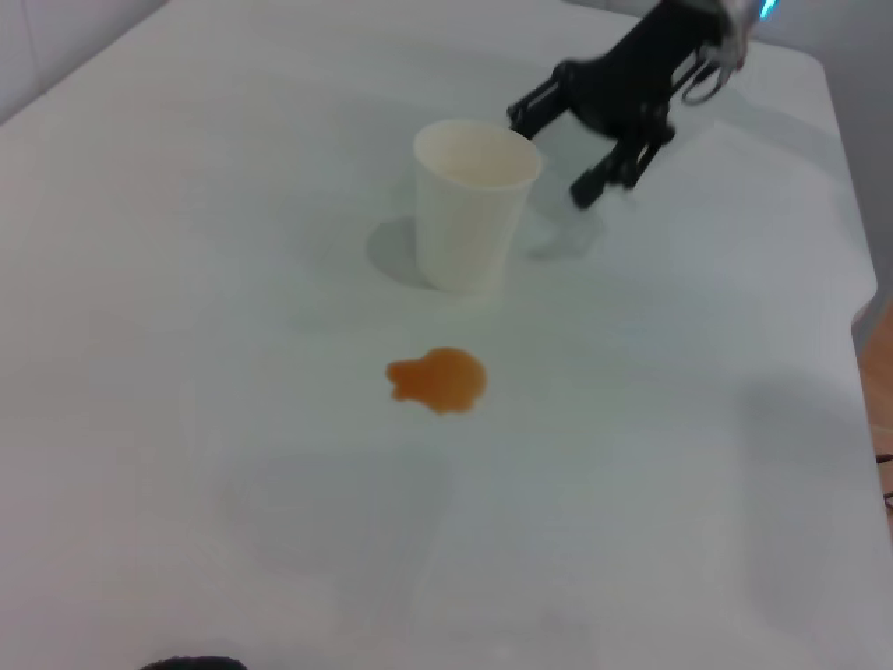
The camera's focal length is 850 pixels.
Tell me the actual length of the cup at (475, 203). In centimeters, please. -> 10.2 cm.
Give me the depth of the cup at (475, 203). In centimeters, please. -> 45.1 cm.
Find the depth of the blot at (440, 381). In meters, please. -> 0.453 m.
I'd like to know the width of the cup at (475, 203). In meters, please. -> 0.062 m.
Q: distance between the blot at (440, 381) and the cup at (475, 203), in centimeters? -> 9.7 cm.
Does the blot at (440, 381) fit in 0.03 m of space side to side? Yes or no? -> No.
